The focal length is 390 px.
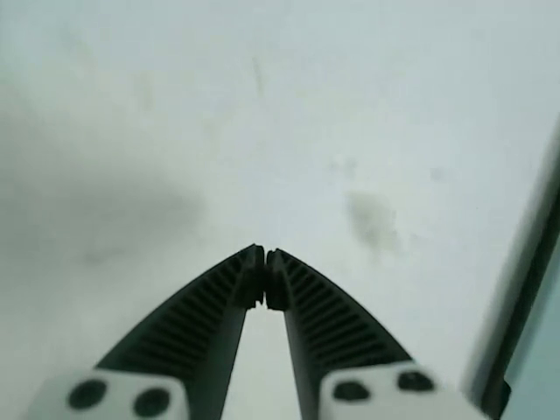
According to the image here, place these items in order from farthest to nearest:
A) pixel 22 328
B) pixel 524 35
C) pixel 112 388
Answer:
1. pixel 524 35
2. pixel 22 328
3. pixel 112 388

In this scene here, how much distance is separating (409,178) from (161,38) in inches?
4.69

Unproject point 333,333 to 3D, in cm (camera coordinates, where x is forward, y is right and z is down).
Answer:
(9.5, 1.1, 3.0)

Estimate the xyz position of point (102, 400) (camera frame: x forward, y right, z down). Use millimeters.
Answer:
(72, -34, 35)

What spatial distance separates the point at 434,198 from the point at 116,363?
0.151 m

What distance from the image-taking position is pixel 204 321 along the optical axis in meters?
0.098

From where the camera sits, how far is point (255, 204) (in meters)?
0.164

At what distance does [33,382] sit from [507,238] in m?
0.220

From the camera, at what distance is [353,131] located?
0.171 metres

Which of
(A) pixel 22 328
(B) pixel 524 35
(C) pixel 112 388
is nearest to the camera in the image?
(C) pixel 112 388

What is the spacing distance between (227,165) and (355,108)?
0.199 ft

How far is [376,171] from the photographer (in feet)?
0.579

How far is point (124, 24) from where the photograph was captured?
0.474 feet

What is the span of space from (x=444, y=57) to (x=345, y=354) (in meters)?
0.144

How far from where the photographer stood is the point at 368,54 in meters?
0.169

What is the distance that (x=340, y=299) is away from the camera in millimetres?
106

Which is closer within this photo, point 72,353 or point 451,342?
point 72,353

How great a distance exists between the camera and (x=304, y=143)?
0.166 meters

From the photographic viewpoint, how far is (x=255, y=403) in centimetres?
17.9

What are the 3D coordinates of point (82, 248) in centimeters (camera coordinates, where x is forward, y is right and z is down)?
(15.2, -7.9, 1.5)

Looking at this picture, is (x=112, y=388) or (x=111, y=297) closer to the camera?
(x=112, y=388)

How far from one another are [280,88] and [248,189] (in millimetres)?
43

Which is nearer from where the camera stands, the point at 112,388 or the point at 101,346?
the point at 112,388
